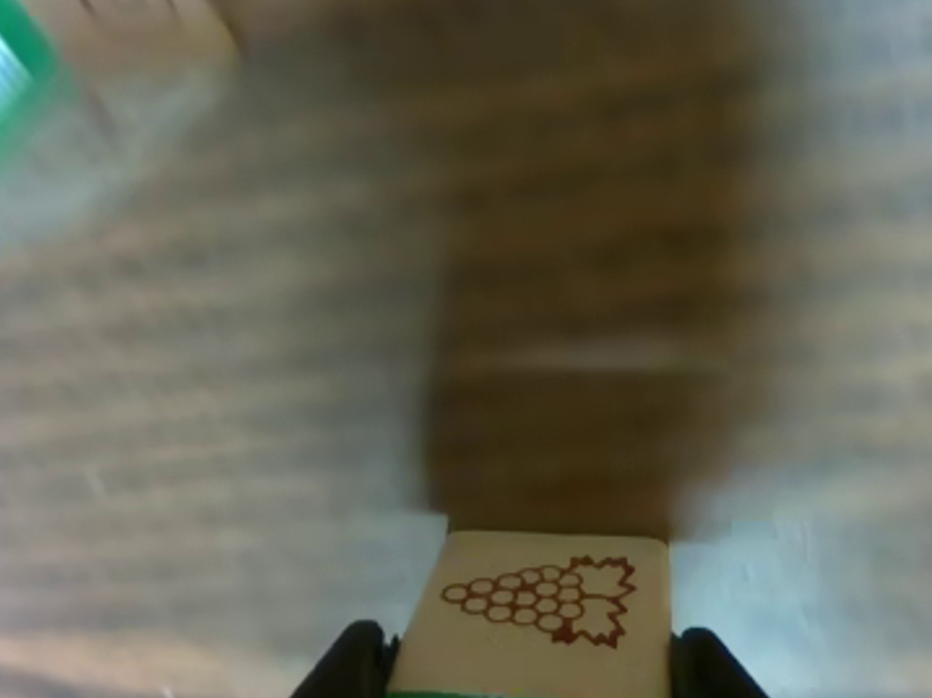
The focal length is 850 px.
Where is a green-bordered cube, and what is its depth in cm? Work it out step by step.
Position in the image: (527, 694)
Edges: (391, 682), (667, 682)
Apparent size = 667 - 391 = 276 px
Physical size ≈ 2.7 cm
Distance = focal length · physical size / apparent size = 850 · 2.7 / 276 = 8.3 cm
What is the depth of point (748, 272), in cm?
9.5
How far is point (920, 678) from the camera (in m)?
0.113
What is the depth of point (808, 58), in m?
0.087
